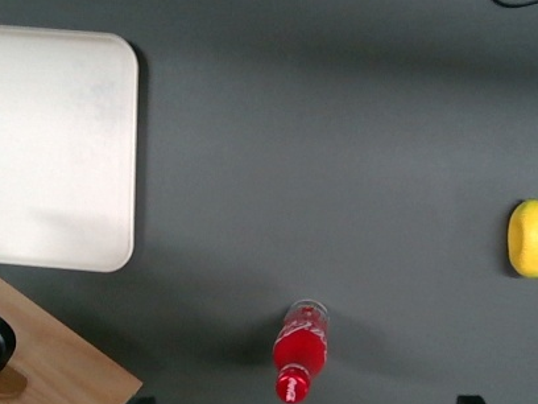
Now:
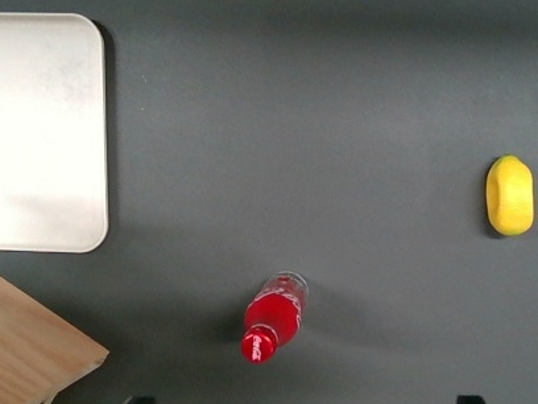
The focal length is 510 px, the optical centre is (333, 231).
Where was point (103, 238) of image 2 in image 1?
[128, 258]
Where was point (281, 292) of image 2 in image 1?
[309, 327]
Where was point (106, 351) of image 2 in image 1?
[139, 383]
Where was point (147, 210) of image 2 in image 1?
[173, 233]
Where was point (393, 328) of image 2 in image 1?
[410, 359]
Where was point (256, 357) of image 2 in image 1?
[290, 398]
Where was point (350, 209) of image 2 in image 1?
[374, 242]
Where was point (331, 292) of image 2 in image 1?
[351, 322]
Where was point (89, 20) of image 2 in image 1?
[124, 41]
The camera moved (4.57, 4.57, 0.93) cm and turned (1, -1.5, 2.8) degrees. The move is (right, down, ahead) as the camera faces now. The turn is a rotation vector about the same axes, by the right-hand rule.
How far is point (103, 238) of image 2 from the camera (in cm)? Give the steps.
Match in image 1: (128, 258)
Lens distortion: small
With the camera's turn undone = (128, 258) rotated by (-1, 1.5, -2.8) degrees = (145, 276)
Parallax in x = 145 - 103 = 42 px
Pixels from centre = 145 - 333 = -188 px
Depth = (focal length × move right - pixels from centre × move ahead) / parallax = (510 × 4.57 - (-188) × 0.93) / 42 = (2330.7 - (-174.84)) / 42 = 2505.54 / 42 = 59.7 cm
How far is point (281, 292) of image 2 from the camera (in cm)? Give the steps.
Match in image 1: (309, 327)
Lens distortion: small
With the camera's turn undone = (309, 327) rotated by (-1, 1.5, -2.8) degrees = (327, 337)
Parallax in x = 327 - 281 = 46 px
Pixels from centre = 327 - 333 = -6 px
Depth = (focal length × move right - pixels from centre × move ahead) / parallax = (510 × 4.57 - (-6) × 0.93) / 46 = (2330.7 - (-5.58)) / 46 = 2336.28 / 46 = 50.8 cm
